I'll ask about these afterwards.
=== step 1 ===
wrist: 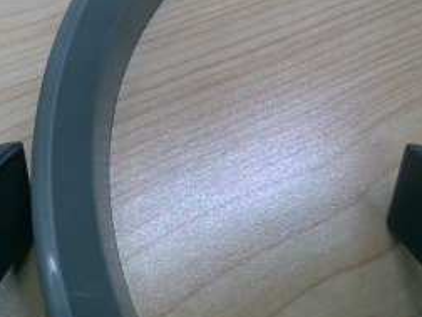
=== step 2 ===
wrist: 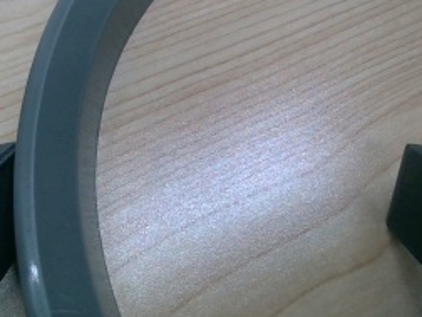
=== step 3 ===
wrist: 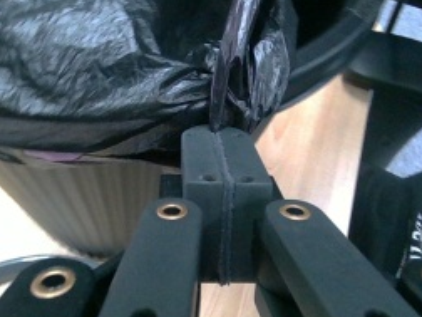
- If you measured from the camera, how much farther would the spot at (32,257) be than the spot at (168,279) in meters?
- 0.260 meters
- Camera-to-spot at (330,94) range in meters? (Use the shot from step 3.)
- 0.475 meters
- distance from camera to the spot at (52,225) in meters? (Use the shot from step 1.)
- 0.072 meters
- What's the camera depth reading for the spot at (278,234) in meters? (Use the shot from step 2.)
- 0.096 meters
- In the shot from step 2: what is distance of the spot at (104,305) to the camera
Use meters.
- 0.069 meters
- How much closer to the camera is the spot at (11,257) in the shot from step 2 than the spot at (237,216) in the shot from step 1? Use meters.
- 0.021 meters
